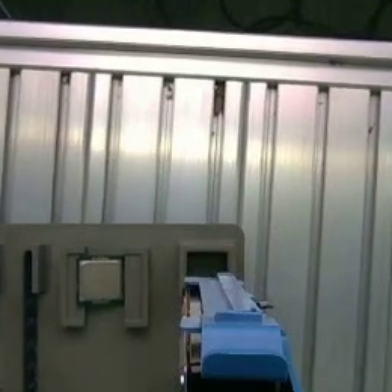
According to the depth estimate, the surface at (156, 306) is 0.449 metres from the camera.
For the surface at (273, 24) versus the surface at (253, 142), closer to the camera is the surface at (253, 142).
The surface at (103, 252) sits 0.449 metres from the camera.
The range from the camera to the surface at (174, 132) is 0.464 metres.
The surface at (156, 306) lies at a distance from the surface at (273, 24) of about 1.011 metres.
